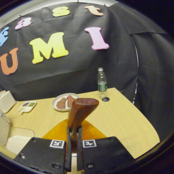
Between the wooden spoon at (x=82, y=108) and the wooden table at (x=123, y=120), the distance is 32.8 cm.
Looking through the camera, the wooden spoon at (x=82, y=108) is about 7.6 cm away.
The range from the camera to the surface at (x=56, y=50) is 58.4 cm.
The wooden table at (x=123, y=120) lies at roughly 30.4 cm from the camera.
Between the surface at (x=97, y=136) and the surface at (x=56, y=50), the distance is 72.5 cm.
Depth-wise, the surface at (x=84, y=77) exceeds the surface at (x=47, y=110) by 24.9 cm.
